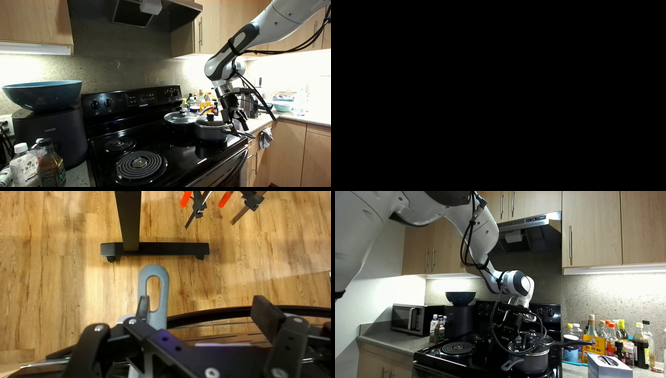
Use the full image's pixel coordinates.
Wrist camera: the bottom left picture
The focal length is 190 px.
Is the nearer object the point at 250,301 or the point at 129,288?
the point at 129,288

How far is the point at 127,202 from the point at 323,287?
1.540 metres

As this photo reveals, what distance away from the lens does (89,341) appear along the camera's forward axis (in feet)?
0.314

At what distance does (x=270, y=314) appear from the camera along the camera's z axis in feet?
0.437

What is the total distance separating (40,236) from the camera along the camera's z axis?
1.124 m

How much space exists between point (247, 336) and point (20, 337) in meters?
1.150

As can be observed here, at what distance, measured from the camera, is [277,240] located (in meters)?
1.397

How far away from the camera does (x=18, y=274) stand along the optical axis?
107.0 centimetres

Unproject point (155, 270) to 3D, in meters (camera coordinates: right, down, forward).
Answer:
(-0.010, -0.013, 0.179)

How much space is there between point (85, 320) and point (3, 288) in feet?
1.563

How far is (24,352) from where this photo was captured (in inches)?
39.69

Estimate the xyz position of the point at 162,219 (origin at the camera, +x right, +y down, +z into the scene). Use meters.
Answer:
(-0.028, -0.436, 1.271)

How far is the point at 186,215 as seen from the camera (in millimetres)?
1306

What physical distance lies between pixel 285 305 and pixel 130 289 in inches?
35.32

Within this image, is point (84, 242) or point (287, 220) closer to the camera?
point (84, 242)

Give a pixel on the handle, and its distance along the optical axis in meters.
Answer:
[164, 297], 0.177 meters

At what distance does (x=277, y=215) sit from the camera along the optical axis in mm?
1435

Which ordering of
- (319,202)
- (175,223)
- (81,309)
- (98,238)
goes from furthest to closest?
(319,202)
(175,223)
(98,238)
(81,309)
